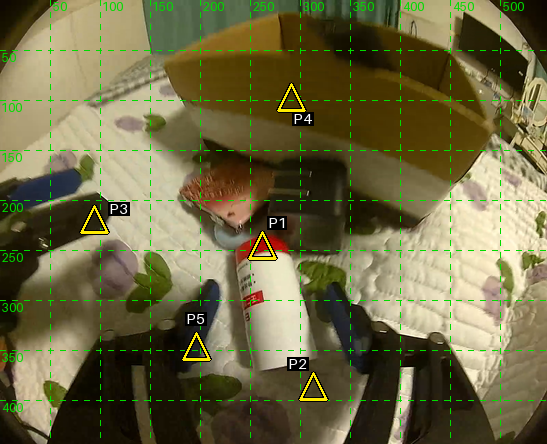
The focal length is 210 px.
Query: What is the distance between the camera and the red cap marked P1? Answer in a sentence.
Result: The camera is 12.3 cm from the red cap marked P1.
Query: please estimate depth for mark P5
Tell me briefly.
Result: Depth: 7.4 cm.
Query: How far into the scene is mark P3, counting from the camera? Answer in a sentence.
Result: I'd estimate 7.0 cm.
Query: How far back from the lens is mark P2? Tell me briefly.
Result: 9.2 cm.
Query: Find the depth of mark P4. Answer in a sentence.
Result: The camera is 9.9 cm from mark P4.
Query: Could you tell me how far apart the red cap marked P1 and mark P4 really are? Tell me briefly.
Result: Just about 8.7 cm.
